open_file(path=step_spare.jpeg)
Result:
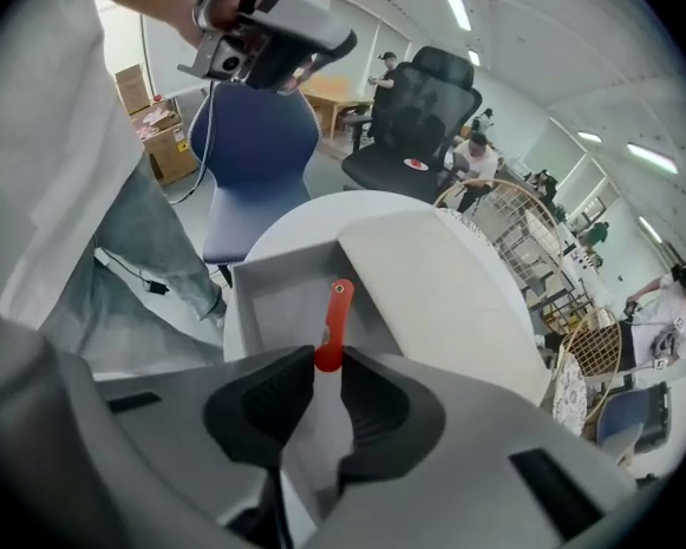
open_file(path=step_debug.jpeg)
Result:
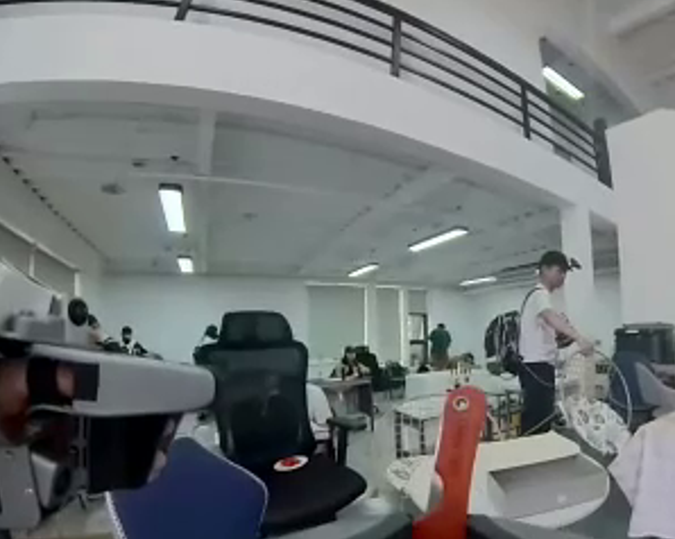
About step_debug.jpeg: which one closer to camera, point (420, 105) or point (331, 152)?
Point (420, 105) is nearer.
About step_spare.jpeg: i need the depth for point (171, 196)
That's 1020 mm.
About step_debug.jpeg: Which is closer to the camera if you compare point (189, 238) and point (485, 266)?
That's point (189, 238).
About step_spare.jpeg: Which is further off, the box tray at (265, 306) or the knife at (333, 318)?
The box tray is the farther one.
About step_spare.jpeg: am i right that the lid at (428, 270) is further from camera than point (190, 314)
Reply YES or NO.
NO.
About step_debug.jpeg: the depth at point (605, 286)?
The camera is 4804 mm from point (605, 286).
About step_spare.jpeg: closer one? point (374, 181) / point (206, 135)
Should be point (206, 135).
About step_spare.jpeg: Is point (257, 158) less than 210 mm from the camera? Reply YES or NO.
NO.
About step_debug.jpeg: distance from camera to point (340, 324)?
Its depth is about 5754 mm.
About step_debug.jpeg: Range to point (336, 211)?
I'd estimate 4366 mm.
